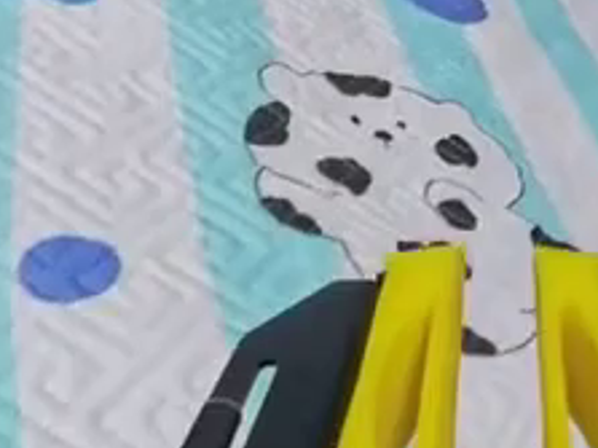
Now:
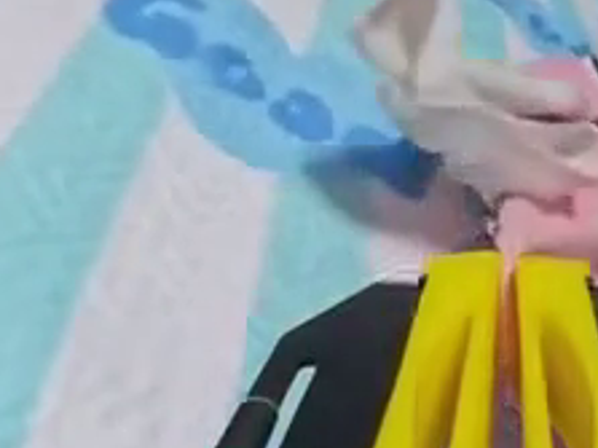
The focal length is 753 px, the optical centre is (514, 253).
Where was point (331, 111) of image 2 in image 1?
out of view
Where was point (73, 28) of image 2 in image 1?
out of view
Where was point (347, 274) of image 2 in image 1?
out of view
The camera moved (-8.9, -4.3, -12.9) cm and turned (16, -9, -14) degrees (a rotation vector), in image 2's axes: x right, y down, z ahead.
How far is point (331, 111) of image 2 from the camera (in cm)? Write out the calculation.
In image 1: out of view, so can't triangulate
Depth ≈ 64.0 cm
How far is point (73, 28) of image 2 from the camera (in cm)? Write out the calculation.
In image 1: out of view, so can't triangulate
Depth ≈ 49.0 cm
